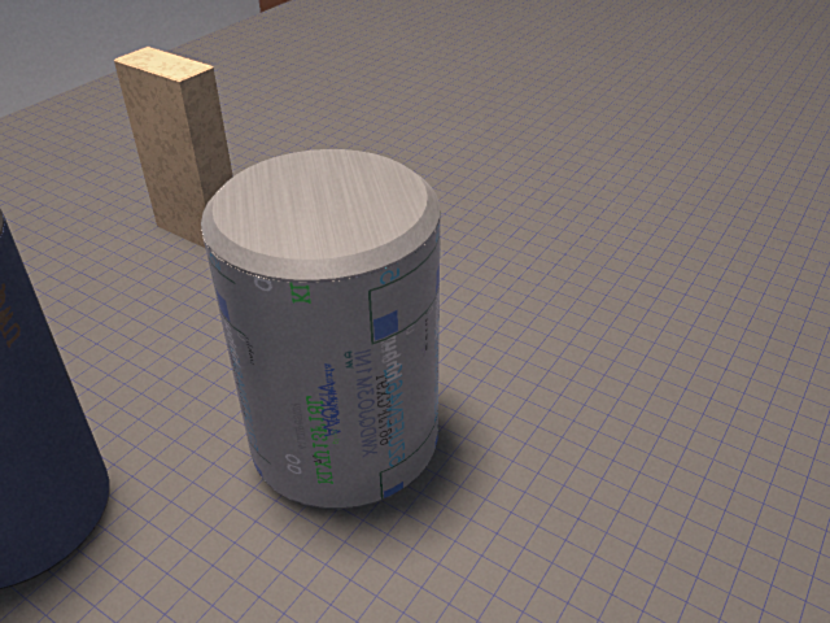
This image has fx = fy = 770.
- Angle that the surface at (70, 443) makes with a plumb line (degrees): 0
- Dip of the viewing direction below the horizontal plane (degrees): 39
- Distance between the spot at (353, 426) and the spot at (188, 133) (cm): 19.0
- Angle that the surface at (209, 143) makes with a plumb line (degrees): 0
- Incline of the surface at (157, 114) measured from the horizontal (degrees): 90
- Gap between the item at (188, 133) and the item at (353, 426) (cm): 11.5
